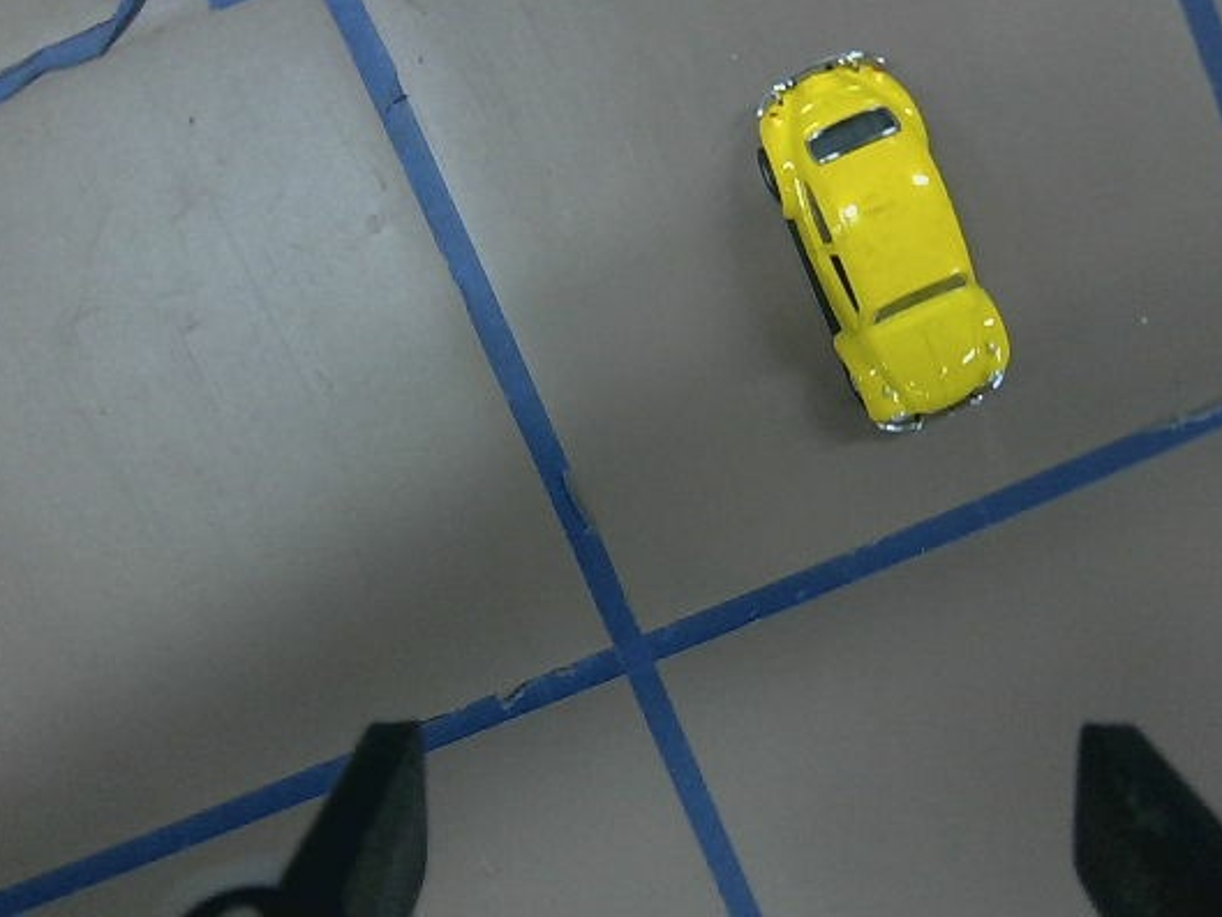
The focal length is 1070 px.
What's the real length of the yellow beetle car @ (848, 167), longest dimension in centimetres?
11.0
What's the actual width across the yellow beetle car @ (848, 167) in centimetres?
4.4
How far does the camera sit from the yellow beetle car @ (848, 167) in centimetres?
30.1
